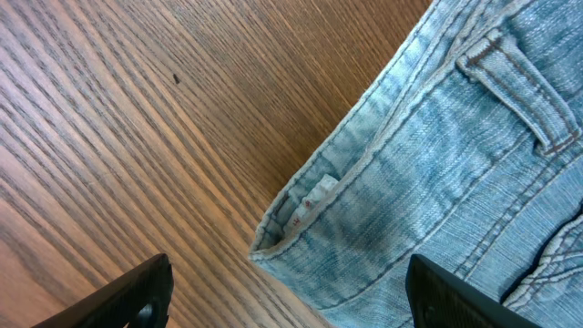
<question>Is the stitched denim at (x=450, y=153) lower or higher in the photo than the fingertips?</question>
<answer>Higher.</answer>
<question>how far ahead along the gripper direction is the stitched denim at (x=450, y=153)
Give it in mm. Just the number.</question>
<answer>61</answer>
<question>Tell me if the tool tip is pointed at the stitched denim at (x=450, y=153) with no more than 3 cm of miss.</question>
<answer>No.</answer>
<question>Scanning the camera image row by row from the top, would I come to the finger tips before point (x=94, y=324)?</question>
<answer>Yes.</answer>
